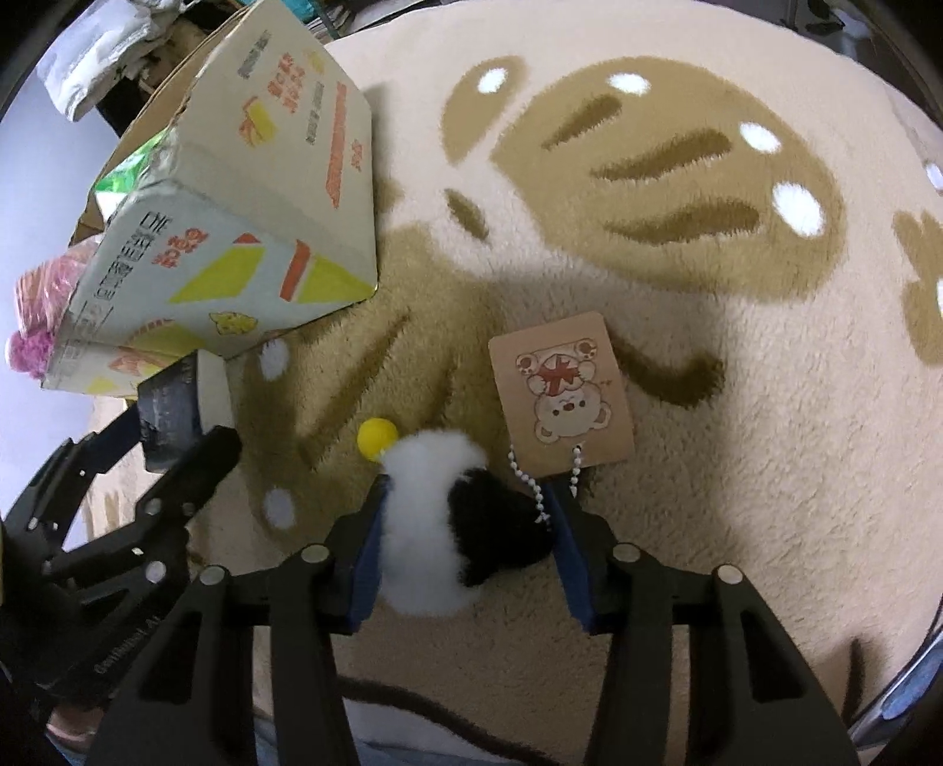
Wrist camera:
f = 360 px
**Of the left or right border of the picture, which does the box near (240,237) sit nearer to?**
Left.

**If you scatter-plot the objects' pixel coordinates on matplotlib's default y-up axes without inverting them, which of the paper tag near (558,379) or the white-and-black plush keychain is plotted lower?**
The paper tag.

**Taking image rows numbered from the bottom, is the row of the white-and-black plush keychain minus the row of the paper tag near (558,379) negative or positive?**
Negative.

